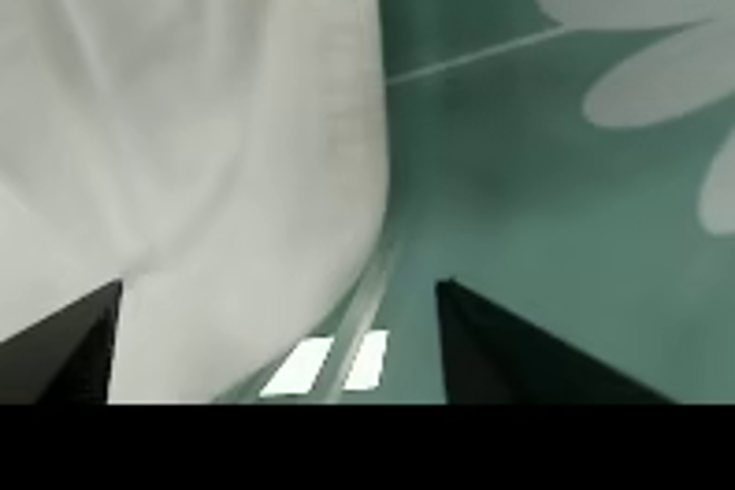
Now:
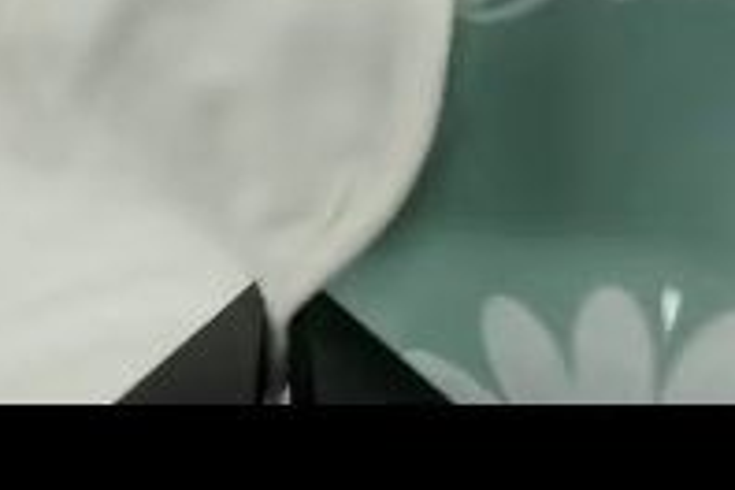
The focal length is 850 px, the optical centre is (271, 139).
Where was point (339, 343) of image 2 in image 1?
on the gripper
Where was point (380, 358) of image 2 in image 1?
on the gripper
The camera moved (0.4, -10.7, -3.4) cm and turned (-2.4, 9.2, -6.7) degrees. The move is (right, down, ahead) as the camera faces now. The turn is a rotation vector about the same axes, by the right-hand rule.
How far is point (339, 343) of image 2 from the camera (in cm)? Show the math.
Same point in image 1: it moves with the camera, so can't triangulate
Depth: about 15.6 cm
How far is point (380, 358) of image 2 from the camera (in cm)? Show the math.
Same point in image 1: it moves with the camera, so can't triangulate
Depth: about 14.9 cm
